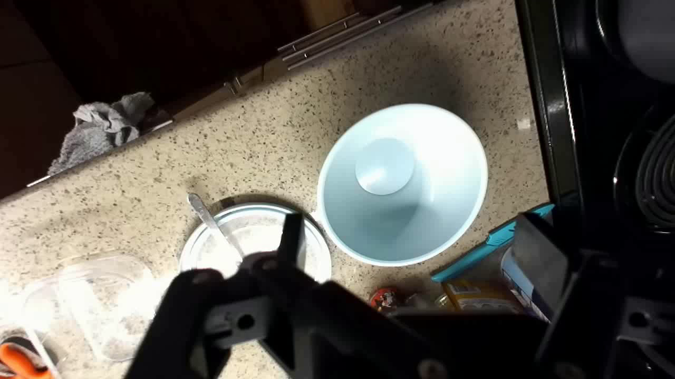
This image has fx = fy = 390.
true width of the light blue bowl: 18.3 cm
